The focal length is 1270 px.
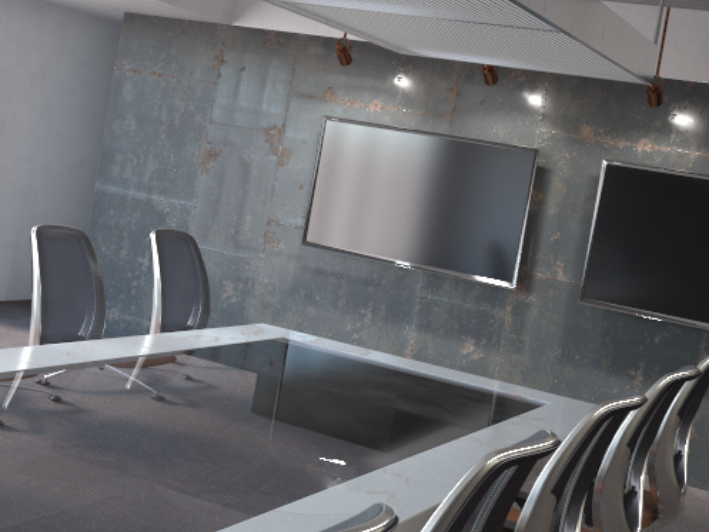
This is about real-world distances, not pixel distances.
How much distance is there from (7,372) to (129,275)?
220 inches

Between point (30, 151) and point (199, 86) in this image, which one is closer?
point (199, 86)

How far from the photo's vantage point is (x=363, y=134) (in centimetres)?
898

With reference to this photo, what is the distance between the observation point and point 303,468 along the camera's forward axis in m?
3.82

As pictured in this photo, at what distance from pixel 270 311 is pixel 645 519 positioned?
14.9 ft

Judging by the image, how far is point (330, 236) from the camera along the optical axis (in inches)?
358

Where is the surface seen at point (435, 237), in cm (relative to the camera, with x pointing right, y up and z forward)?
(56, 20, 877)

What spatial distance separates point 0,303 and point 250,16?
326cm

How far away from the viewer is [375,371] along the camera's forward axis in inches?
228

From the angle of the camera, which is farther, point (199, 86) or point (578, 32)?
point (199, 86)

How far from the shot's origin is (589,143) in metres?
8.46

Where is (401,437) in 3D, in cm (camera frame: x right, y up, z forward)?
(16, -60, 451)

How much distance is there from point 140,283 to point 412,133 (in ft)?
8.46

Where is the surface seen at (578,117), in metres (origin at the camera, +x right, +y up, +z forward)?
(1.49, 0.99, 8.48)

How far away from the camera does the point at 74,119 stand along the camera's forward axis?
1104 centimetres

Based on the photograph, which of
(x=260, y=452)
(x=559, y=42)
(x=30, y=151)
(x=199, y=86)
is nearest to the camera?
(x=260, y=452)

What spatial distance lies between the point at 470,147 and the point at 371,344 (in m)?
1.58

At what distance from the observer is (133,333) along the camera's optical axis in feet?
32.6

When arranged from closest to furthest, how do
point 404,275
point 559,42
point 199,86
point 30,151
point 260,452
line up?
1. point 260,452
2. point 559,42
3. point 404,275
4. point 199,86
5. point 30,151

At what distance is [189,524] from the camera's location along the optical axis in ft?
10.1

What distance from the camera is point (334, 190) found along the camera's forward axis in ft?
29.8

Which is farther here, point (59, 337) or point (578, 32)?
point (59, 337)

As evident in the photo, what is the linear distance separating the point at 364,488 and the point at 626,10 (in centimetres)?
549
